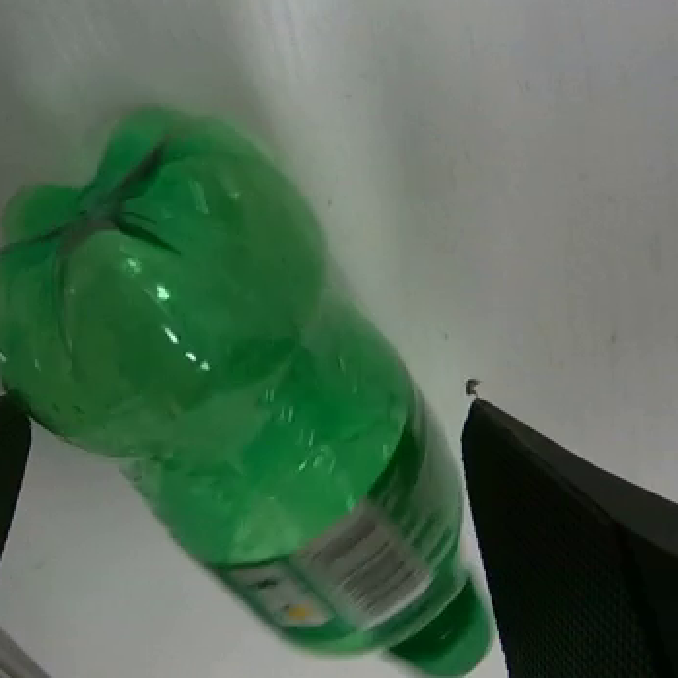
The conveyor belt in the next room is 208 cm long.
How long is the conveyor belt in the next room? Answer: 208 cm
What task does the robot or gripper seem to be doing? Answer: It seems to be picking up or placing a plastic bottle on a pale surface.
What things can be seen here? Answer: Green bottle, dark gripper fingers, pale surface
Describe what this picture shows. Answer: A green plastic bottle with a barcode on its label lies on a pale surface between the dark fingers of a gripper.
